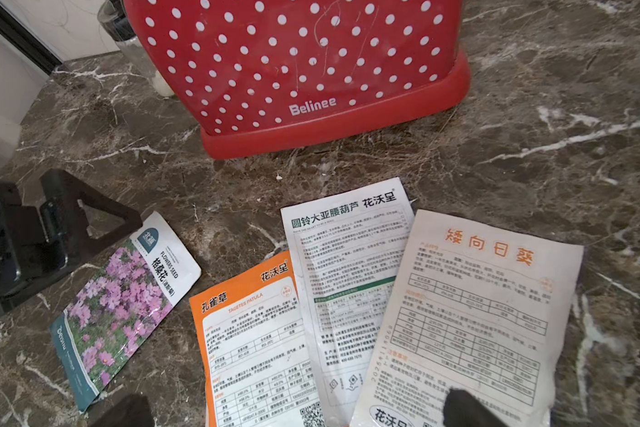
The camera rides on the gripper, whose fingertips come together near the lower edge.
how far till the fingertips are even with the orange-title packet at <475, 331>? 100 mm
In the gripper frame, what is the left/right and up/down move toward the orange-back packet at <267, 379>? left by 24 mm, down by 115 mm
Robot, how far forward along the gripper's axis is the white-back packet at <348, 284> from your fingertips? 148 mm
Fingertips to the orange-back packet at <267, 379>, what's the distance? 158 mm
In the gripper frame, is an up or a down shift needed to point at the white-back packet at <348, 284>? down
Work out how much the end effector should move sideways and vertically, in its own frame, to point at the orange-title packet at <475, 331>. right by 123 mm, down by 63 mm
